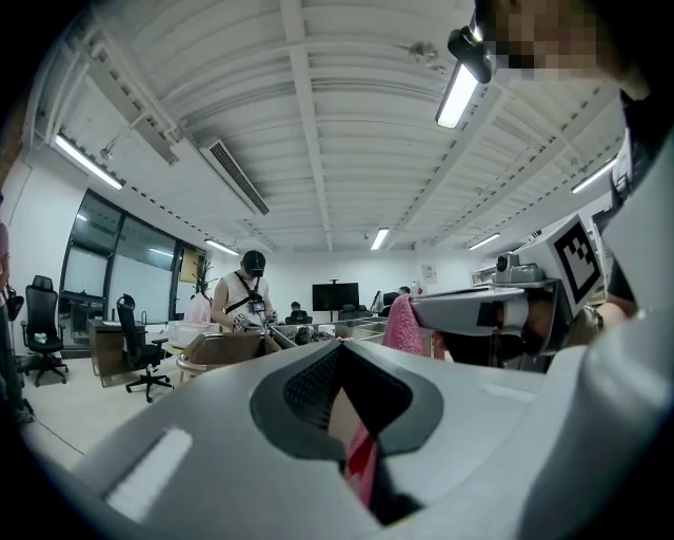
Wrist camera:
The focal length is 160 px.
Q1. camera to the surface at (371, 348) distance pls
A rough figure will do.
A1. The distance from the camera to the surface at (371, 348) is 9 cm.

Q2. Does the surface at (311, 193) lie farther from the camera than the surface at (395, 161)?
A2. yep

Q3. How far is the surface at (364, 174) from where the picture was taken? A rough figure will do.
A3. In this image, the depth of the surface at (364, 174) is roughly 225 cm.

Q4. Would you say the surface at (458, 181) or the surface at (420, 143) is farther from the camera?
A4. Given the surface at (458, 181) and the surface at (420, 143), the farther one from the lens is the surface at (458, 181).

